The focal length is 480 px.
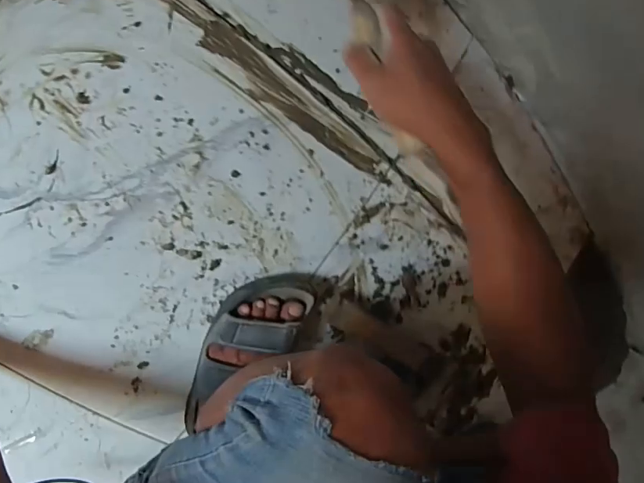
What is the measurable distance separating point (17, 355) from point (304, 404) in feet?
1.487

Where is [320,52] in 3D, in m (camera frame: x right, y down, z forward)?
(0.006, -0.222, 0.544)

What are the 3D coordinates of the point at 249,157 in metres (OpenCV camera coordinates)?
(-0.084, -0.097, 0.550)

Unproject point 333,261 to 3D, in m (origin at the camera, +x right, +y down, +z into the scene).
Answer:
(0.016, 0.027, 0.648)

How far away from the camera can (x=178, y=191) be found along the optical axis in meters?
0.527

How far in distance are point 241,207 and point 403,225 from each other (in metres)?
0.240

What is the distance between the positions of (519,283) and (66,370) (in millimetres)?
527

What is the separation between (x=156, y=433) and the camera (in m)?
0.619

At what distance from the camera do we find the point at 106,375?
1.837 feet

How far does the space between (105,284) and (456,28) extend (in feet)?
1.890

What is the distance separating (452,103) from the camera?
33.7cm

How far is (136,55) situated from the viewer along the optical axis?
0.458m

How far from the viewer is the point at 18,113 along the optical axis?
16.65 inches

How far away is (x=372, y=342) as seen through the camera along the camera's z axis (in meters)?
0.709

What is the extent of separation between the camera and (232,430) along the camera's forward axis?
277 mm

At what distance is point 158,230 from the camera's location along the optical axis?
1.741 feet

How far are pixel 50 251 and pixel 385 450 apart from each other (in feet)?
1.427
